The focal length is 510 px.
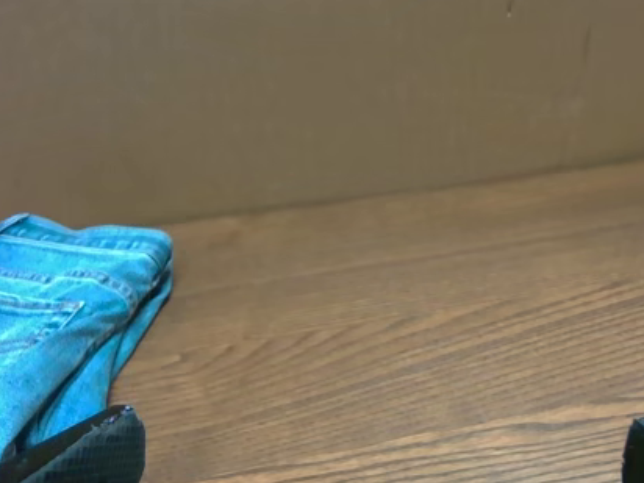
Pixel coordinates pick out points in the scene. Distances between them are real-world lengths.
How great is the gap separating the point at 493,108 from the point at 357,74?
167 millimetres

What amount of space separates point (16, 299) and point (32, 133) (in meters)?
0.253

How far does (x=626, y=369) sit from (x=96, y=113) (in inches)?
21.60

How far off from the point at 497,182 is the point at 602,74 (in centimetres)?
17.5

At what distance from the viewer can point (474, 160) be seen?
616mm

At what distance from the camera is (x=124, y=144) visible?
584 mm

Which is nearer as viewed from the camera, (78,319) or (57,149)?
(78,319)

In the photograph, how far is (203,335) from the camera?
16.65 inches

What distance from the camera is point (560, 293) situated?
0.402 metres

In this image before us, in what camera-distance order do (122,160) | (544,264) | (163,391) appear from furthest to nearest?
1. (122,160)
2. (544,264)
3. (163,391)

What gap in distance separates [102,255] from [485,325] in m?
0.318

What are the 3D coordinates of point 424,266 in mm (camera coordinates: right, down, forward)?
(97, 24, 470)

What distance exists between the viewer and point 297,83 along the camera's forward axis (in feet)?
1.824

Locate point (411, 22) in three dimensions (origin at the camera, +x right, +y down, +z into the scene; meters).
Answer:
(0.095, -0.228, 0.527)

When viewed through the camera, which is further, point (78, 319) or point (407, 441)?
point (78, 319)

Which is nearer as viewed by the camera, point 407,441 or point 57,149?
point 407,441

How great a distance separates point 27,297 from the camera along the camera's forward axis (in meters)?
0.396

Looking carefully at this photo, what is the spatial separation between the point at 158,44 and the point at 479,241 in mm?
374

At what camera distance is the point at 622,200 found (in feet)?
1.754

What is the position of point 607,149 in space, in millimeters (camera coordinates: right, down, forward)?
(372, -121, 622)

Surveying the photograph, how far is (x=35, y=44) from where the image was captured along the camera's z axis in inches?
20.84

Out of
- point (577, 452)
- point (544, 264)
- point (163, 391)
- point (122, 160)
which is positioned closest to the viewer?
point (577, 452)

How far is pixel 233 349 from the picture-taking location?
0.400 m
